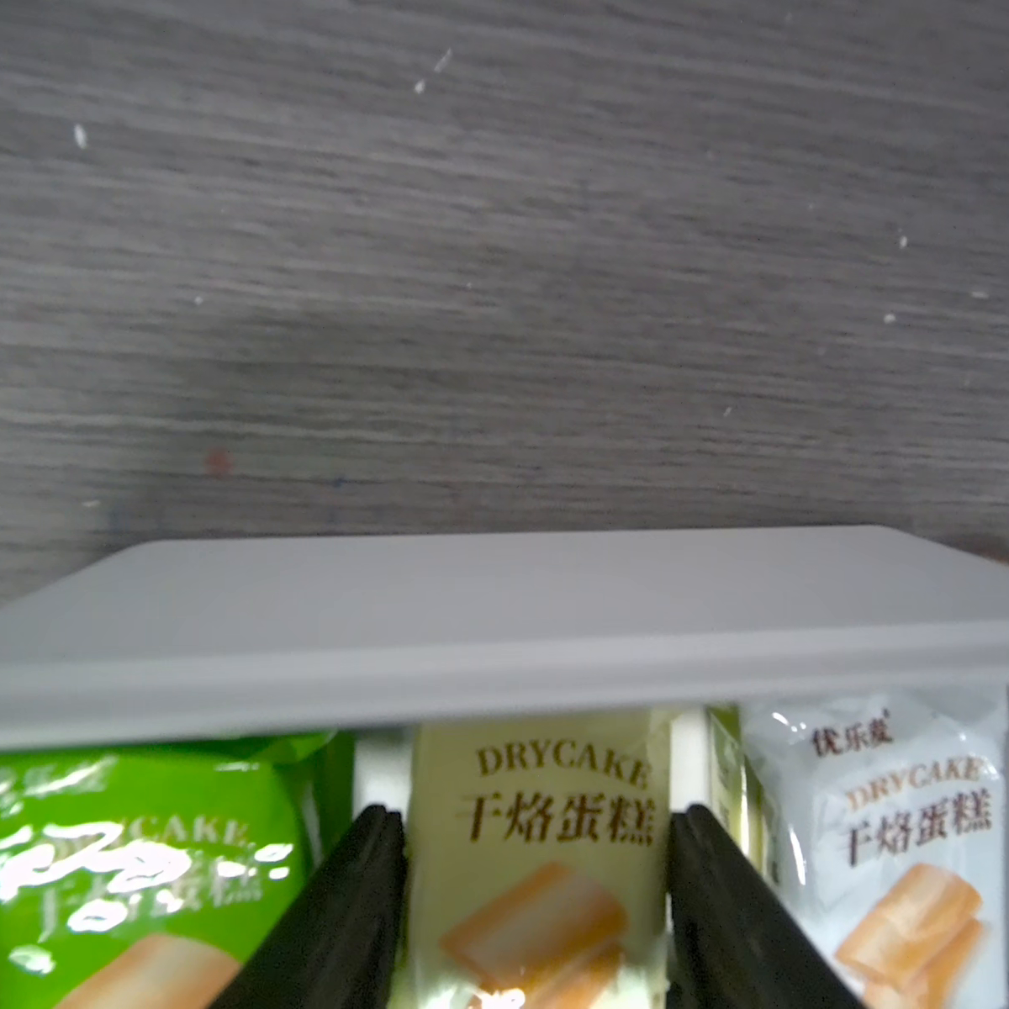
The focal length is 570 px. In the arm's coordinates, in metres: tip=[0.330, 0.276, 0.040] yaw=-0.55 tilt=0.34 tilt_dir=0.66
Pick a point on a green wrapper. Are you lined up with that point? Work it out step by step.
Green wrapper: pixel (136, 863)
Spot straight below the gripper: (557, 830)
Gap right in the picture ≈ -0.059 m
Gap up in the picture ≈ 0.007 m (measured parallel to the ground, though from here the point appears below the landing spot)
Picture right, in the arm's axes = (cos(yaw), sin(yaw)) = (cos(-0.55), sin(-0.55)) = (0.853, -0.523)
Picture up, in the arm's axes = (-sin(yaw), cos(yaw)) = (0.523, 0.853)
Move = gap right * picture right + gap up * picture up = -0.059 * (0.853, -0.523) + 0.007 * (0.523, 0.853) = (-0.047, 0.037) m
Target = tip + move = (0.330, 0.276) + (-0.047, 0.037) = (0.283, 0.313) m
Length of the move = sqrt((-0.047)^2 + 0.037^2) = 0.060 m
Lined up (within 0.02 m)? 0.060 >= 0.02, so no
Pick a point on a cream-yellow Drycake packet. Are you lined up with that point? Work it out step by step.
Cream-yellow Drycake packet: pixel (536, 880)
Spot straight below the gripper: (557, 830)
Gap right in the picture ≈ -0.006 m
Gap up in the picture ≈ 0.012 m (measured parallel to the ground, though from here the point appears below the landing spot)
Picture right, in the arm's axes = (cos(yaw), sin(yaw)) = (cos(-0.55), sin(-0.55)) = (0.853, -0.523)
Picture up, in the arm's axes = (-sin(yaw), cos(yaw)) = (0.523, 0.853)
Move = gap right * picture right + gap up * picture up = -0.006 * (0.853, -0.523) + 0.012 * (0.523, 0.853) = (0.001, 0.013) m
Target = tip + move = (0.330, 0.276) + (0.001, 0.013) = (0.331, 0.289) m
Length of the move = sqrt(0.001^2 + 0.013^2) = 0.013 m
Lined up (within 0.02 m)? 0.013 < 0.02, so yes
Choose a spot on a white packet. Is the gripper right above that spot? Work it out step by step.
White packet: pixel (897, 838)
Spot straight below the gripper: (557, 830)
Gap right in the picture ≈ 0.058 m
Gap up in the picture ≈ -0.003 m
Picture right, in the arm's axes = (cos(yaw), sin(yaw)) = (cos(-0.55), sin(-0.55)) = (0.853, -0.523)
Picture up, in the arm's axes = (-sin(yaw), cos(yaw)) = (0.523, 0.853)
Move = gap right * picture right + gap up * picture up = 0.058 * (0.853, -0.523) + (-0.003) * (0.523, 0.853) = (0.048, -0.033) m
Target = tip + move = (0.330, 0.276) + (0.048, -0.033) = (0.378, 0.243) m
Length of the move = sqrt(0.048^2 + (-0.033)^2) = 0.058 m
Lined up (within 0.02 m)? 0.058 >= 0.02, so no
